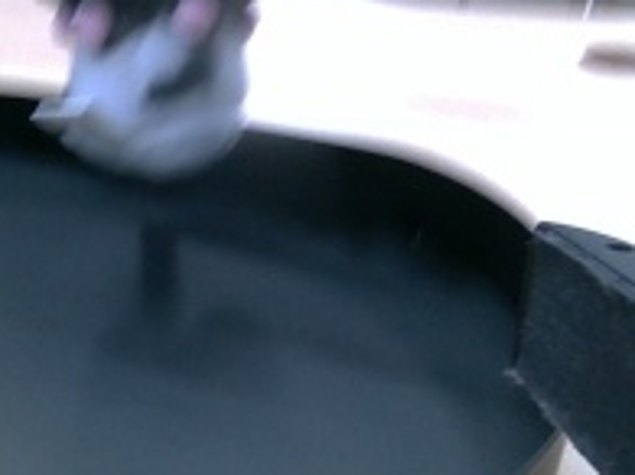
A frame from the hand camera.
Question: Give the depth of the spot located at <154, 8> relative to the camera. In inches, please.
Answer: Somewhere near 7 inches.

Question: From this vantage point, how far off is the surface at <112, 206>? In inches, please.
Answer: Roughly 10 inches from the viewpoint.

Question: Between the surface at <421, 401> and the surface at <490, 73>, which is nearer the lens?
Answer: It's the surface at <421, 401>.

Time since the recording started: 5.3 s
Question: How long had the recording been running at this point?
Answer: 5.3 seconds

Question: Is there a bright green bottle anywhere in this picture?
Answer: No, there isn't.

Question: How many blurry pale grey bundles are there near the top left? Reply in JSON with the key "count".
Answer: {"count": 1}

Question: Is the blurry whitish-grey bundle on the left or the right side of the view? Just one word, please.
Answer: Left

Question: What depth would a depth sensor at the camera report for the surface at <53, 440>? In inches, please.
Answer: 6 inches, roughly.

